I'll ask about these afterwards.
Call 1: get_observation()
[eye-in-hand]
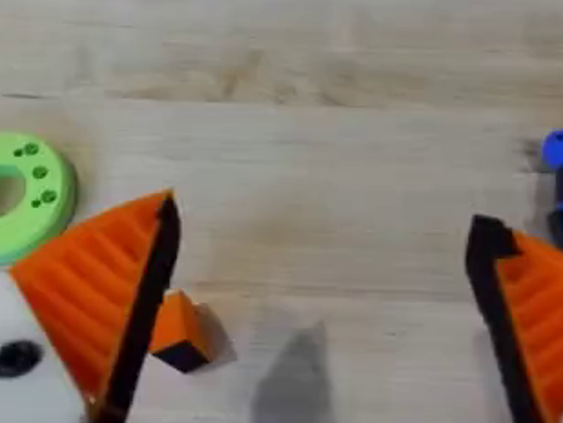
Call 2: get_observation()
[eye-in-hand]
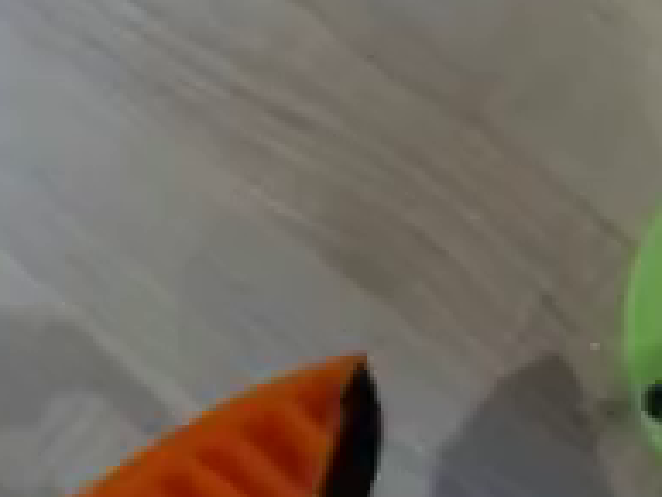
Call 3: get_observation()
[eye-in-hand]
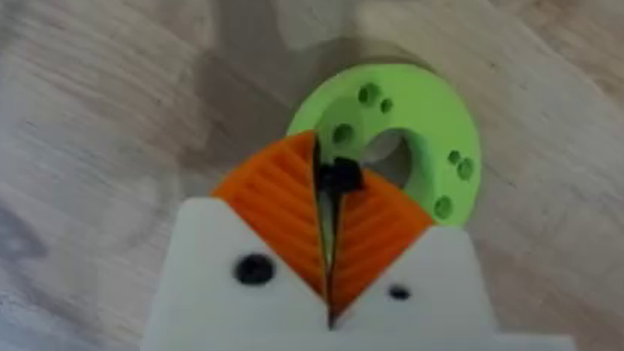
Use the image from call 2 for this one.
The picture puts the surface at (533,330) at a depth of 11.1 in.
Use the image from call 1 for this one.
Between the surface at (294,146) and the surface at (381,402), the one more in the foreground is the surface at (381,402).
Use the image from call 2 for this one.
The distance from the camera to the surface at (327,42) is 12.1 in.
